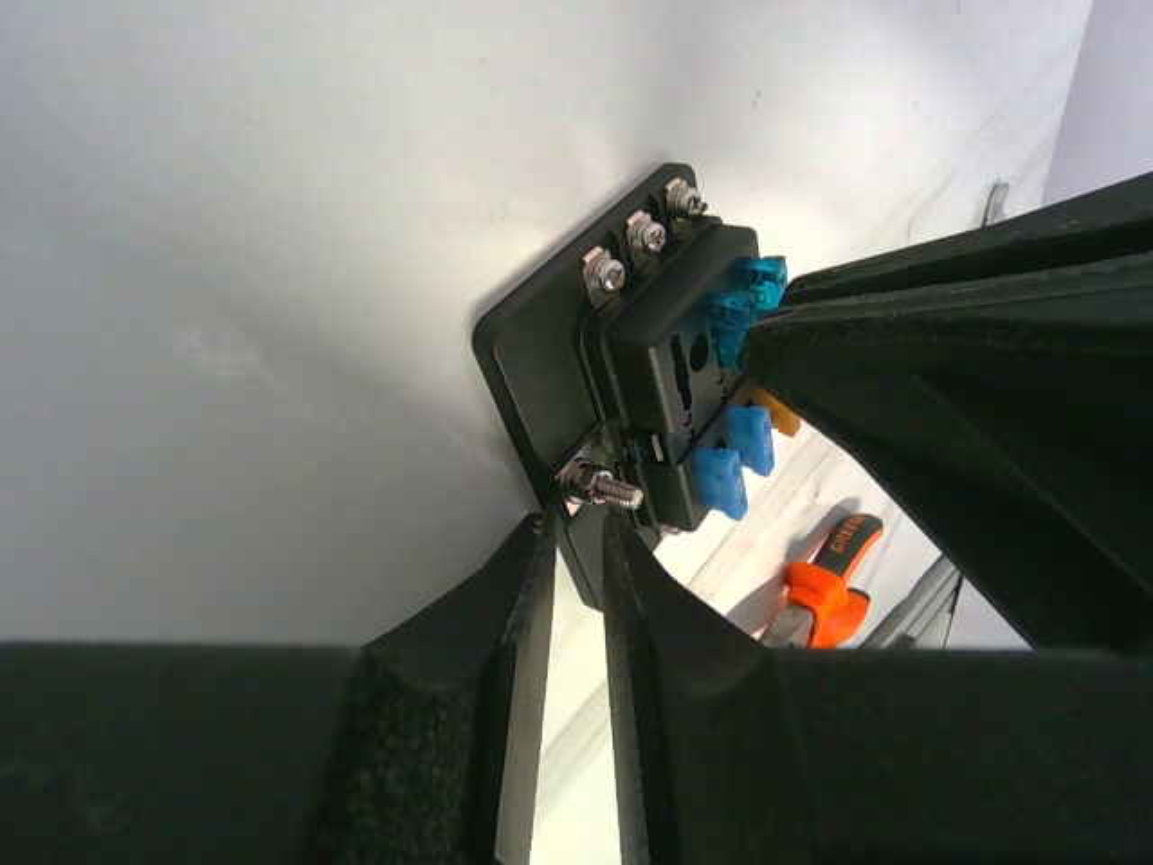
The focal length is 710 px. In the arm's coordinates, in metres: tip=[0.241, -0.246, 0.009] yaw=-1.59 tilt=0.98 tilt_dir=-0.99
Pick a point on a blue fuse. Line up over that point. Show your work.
Blue fuse: at (717, 464)
Where the gripper would land: (544, 520)
Offset right in the picture ≈ 0.020 m
Offset up in the picture ≈ 0.015 m
Picture right, in the arm's axes = (cos(yaw), sin(yaw)) = (cos(-1.59), sin(-1.59)) = (-0.019, -1.000)
Picture up, in the arm's axes = (-sin(yaw), cos(yaw)) = (1.000, -0.019)
Move = offset right * picture right + offset up * picture up = 0.020 * (-0.019, -1.000) + 0.015 * (1.000, -0.019) = (0.015, -0.020) m
Goal = tip + move = (0.241, -0.246) + (0.015, -0.020) = (0.256, -0.266) m
Distance to move = sqrt(0.015^2 + (-0.020)^2) = 0.025 m
Lined up already (within 0.02 m)? 0.025 >= 0.02, so no
